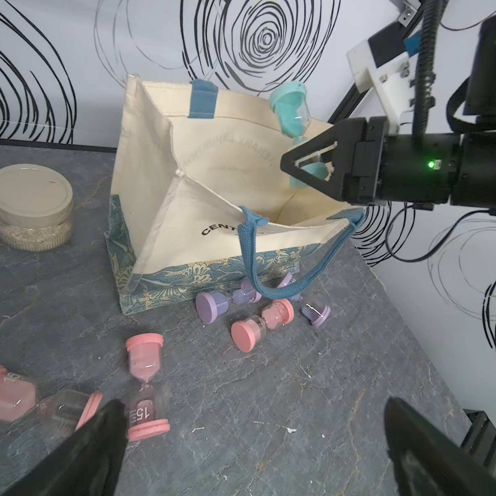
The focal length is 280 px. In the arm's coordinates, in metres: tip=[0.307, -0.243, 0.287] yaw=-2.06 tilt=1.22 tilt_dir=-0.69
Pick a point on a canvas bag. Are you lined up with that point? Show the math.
Canvas bag: at (203, 141)
Going straight down, the gripper lands at: (124, 468)
Offset right in the picture ≈ -0.018 m (measured in the arm's xy plane; from this camera angle, the point appears right of the landing spot)
Offset up in the picture ≈ 0.315 m
Picture right, in the arm's axes = (cos(yaw), sin(yaw)) = (cos(-2.06), sin(-2.06)) = (-0.470, -0.883)
Picture up, in the arm's axes = (-sin(yaw), cos(yaw)) = (0.883, -0.470)
Move = offset right × picture right + offset up × picture up = -0.018 × (-0.470, -0.883) + 0.315 × (0.883, -0.470) = (0.287, -0.132) m
Target = tip + move = (0.307, -0.243) + (0.287, -0.132) = (0.594, -0.375) m
Length of the move = √(0.287² + (-0.132)²) = 0.316 m
Lined up (within 0.02 m)? 0.316 ≥ 0.02, so no
